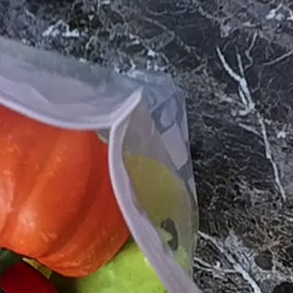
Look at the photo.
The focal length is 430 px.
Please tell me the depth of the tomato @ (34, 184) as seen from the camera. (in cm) 14.0 cm.
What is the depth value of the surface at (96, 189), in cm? 15.1 cm.
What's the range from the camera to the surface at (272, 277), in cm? 33.5 cm.
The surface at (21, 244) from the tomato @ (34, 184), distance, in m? 0.022 m.
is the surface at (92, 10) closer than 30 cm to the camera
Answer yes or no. No.
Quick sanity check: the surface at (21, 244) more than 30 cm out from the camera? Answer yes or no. No.
